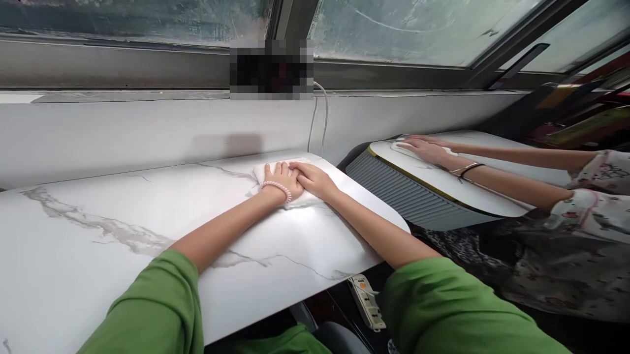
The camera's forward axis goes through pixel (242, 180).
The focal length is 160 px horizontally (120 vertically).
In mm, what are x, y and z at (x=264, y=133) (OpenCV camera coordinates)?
(60, -172, 434)

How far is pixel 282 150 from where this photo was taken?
511 millimetres

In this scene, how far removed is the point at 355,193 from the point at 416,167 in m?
0.303

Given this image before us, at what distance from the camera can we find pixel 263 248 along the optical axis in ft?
0.870

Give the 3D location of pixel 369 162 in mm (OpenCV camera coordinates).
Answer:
(449, -88, 561)

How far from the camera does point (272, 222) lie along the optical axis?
304 mm

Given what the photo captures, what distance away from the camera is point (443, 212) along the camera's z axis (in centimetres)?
44.0

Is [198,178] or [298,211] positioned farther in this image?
[198,178]

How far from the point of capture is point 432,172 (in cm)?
47.8

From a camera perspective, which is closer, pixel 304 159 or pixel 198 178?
pixel 198 178

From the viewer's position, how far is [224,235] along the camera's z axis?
23.1 centimetres

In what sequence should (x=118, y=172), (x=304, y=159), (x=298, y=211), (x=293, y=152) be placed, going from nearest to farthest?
(x=298, y=211)
(x=118, y=172)
(x=304, y=159)
(x=293, y=152)

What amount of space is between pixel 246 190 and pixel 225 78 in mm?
343

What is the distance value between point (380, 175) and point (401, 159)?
86mm

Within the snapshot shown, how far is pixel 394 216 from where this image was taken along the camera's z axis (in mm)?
338

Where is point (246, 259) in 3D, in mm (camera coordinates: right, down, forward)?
(5, 165, 249)

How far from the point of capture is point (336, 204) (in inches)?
11.93

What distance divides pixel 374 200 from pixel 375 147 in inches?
12.67

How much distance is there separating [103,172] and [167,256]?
0.310 m

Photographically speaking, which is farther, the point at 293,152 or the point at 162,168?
the point at 293,152

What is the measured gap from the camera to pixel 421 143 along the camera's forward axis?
53.3 centimetres

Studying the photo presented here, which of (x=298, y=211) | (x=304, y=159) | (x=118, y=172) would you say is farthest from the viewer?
(x=304, y=159)

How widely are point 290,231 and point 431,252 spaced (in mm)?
189
